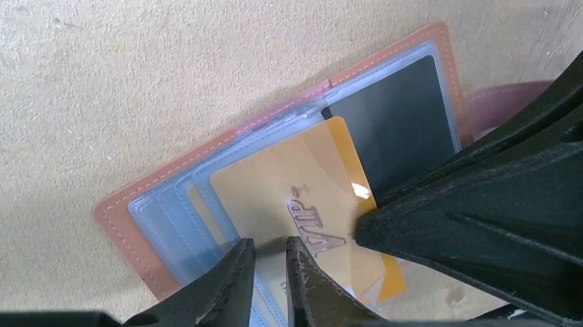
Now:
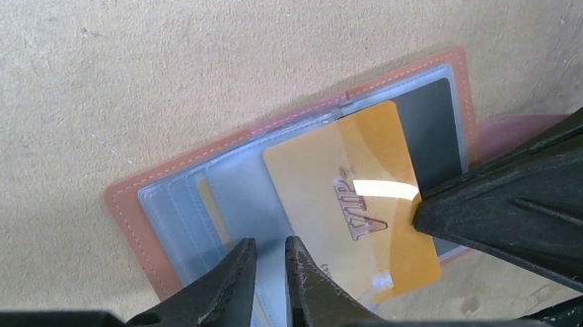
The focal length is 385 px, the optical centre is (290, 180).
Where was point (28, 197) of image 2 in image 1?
[1, 196]
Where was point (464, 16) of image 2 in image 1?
[449, 7]
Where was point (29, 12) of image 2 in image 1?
out of view
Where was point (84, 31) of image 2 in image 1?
[56, 21]
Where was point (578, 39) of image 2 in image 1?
[561, 31]
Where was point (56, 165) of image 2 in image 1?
[31, 163]
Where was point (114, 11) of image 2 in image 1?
[89, 0]
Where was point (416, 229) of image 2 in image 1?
moved
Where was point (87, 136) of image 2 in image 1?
[63, 132]
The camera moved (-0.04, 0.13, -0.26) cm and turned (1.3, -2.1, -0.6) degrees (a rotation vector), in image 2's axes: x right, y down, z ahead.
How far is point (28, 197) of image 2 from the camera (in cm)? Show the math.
Same point in image 1: (1, 196)
Lens distortion: small
Corrected for the turn = (1, 196) rotated by (-1.3, 2.1, 0.6) degrees = (22, 201)
Disparity in x = 22 - 28 = -6 px, too small to triangulate
Estimated depth ≈ 13.2 cm
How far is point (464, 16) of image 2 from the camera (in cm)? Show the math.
Same point in image 1: (449, 7)
Lens distortion: small
Corrected for the turn = (449, 7) rotated by (-1.3, 2.1, 0.6) degrees = (466, 16)
Disparity in x = 466 - 464 = 2 px, too small to triangulate
Estimated depth ≈ 16.7 cm
